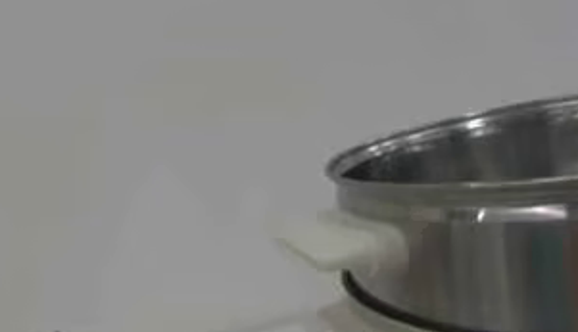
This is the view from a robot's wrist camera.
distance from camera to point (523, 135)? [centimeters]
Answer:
Approximately 51.1 cm
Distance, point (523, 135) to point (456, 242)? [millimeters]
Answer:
Approximately 224 mm
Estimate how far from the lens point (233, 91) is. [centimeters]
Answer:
Approximately 70.7 cm
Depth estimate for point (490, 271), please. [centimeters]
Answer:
Approximately 31.0 cm
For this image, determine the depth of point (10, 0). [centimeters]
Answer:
Approximately 63.9 cm
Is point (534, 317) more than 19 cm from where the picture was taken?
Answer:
Yep
